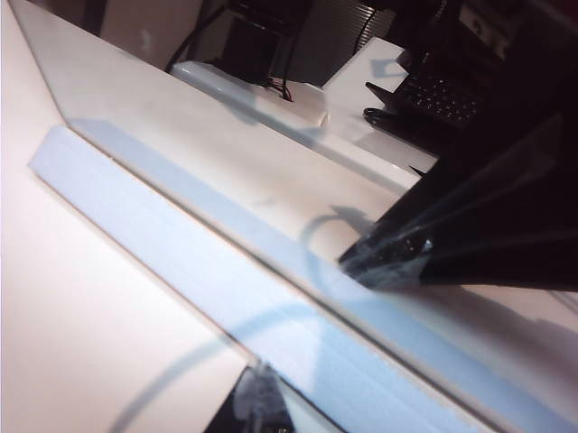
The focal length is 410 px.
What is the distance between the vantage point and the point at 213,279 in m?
0.107

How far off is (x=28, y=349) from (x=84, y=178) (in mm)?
51

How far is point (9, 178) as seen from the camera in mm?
134

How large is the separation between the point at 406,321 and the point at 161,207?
72mm

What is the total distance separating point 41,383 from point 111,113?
0.085m

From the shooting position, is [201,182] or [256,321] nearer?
[256,321]

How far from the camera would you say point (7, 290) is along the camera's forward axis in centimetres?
12.0

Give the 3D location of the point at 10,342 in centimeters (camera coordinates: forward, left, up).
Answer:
(11.4, 7.9, -3.5)

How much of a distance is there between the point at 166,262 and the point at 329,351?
0.165ft

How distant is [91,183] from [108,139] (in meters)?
0.015

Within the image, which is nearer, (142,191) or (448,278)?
(448,278)

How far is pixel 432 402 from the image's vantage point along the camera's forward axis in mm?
87

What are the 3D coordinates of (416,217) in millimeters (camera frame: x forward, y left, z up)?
(88, -26, -1)

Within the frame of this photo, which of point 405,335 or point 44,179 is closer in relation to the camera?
point 405,335

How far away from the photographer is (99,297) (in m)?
0.115

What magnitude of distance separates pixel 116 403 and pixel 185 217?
0.164ft

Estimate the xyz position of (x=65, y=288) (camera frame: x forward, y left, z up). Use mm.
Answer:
(118, 66, -21)

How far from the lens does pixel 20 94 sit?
14.6cm

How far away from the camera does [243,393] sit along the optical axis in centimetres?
8.6

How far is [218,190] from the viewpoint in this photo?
0.394 ft

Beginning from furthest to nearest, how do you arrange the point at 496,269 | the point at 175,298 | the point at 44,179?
the point at 44,179
the point at 175,298
the point at 496,269

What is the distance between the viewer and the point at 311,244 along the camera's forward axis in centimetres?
11.1

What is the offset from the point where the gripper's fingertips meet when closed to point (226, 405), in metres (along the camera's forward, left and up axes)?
(-0.013, 0.005, -0.001)

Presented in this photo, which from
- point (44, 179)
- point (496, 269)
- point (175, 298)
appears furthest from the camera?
point (44, 179)

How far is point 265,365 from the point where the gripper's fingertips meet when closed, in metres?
0.004

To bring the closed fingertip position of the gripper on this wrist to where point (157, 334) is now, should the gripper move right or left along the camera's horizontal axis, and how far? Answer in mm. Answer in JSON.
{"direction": "left", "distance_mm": 27}
